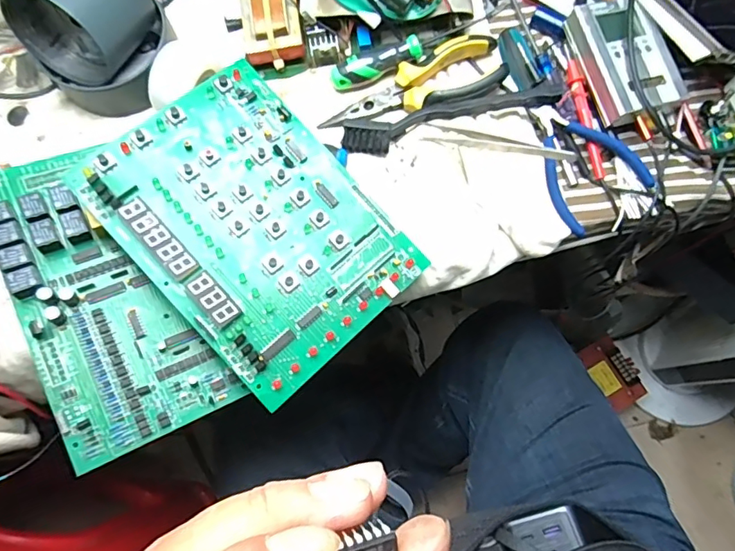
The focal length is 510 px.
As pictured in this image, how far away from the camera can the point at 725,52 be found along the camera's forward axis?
0.386 metres

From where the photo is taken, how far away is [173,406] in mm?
358

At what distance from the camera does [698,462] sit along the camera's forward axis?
985 mm

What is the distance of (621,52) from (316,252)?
0.296 m

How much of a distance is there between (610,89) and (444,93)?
134mm

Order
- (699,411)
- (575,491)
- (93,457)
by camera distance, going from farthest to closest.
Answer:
(699,411) → (575,491) → (93,457)

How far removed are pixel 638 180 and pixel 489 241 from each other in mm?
137

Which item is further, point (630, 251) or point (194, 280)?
point (630, 251)

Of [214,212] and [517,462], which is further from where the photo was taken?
[517,462]

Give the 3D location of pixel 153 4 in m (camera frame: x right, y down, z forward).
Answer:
(-0.173, -0.219, 0.411)

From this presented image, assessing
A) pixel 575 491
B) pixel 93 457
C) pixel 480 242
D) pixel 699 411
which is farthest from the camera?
pixel 699 411

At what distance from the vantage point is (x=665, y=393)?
993 mm

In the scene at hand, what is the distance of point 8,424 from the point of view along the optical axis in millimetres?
446

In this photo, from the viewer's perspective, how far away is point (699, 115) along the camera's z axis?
0.430 metres

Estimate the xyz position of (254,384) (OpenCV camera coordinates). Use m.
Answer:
(-0.077, 0.074, 0.345)

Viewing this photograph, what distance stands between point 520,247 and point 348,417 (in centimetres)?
36.6

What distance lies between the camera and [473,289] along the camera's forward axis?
891 mm

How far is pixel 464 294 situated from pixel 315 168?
56.2cm

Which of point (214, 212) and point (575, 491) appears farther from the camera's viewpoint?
point (575, 491)

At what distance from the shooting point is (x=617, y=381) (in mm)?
914

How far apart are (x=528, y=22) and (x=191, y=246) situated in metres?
0.357

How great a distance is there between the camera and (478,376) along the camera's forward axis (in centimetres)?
60.7

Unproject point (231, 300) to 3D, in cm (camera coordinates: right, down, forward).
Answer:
(-9.3, 1.7, 34.8)
